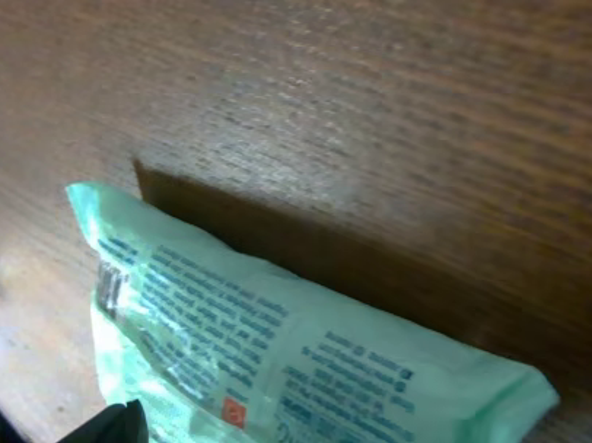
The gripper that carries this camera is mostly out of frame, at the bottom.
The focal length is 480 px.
1. How far to the left or right of where the gripper is pointing is the green packet at pixel x=336, y=417 (cm)?
right 0.9
